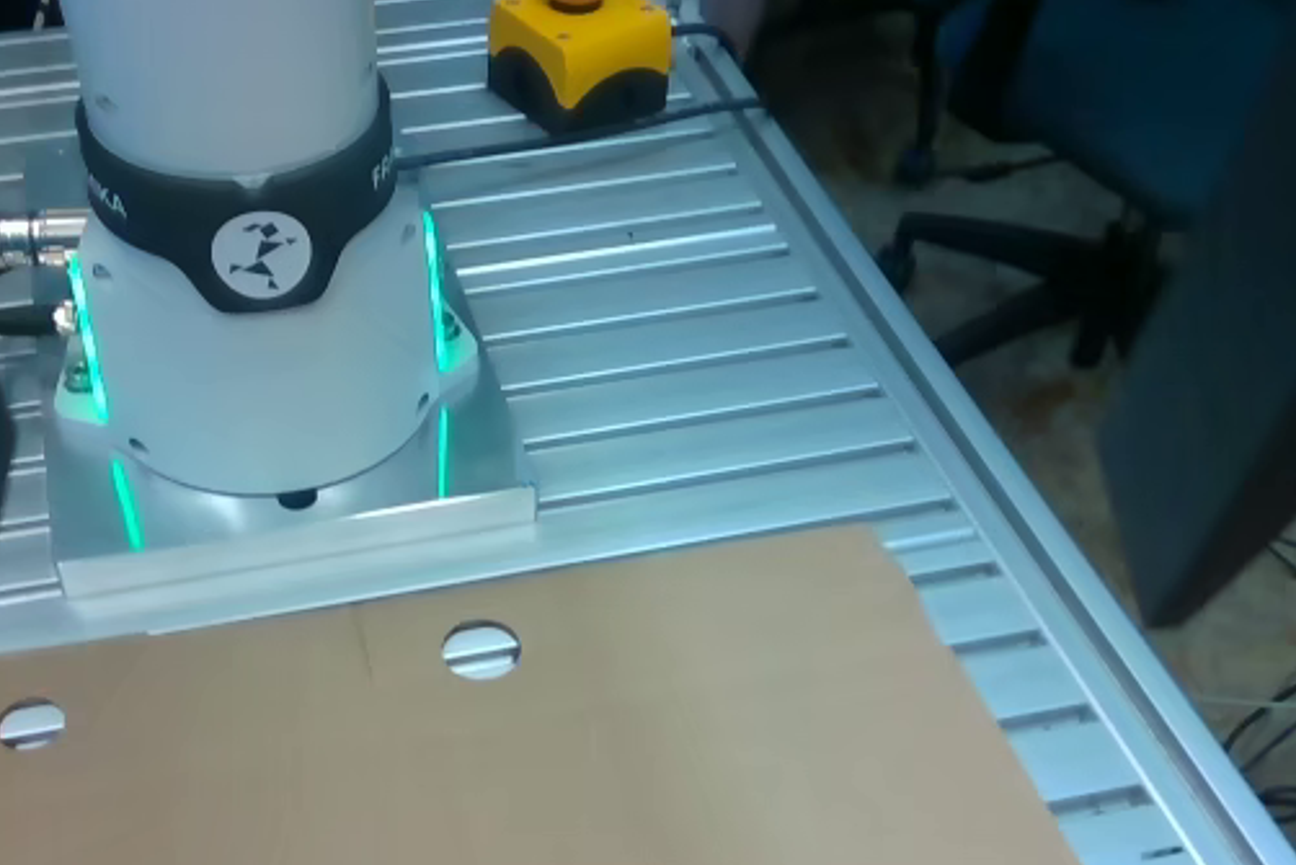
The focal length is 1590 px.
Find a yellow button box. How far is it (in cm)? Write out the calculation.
Position in the image: (579, 37)
Endpoints: (489, 60), (669, 60)
Size in the image = 669 - 489 = 180 px
Real size ≈ 10.5 cm
Distance from the camera = focal length × real size / size in the image = 1590 × 10.5 / 180 = 92.8 cm
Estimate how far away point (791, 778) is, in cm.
58.9
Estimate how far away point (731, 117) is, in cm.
93.2
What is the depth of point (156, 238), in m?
0.55
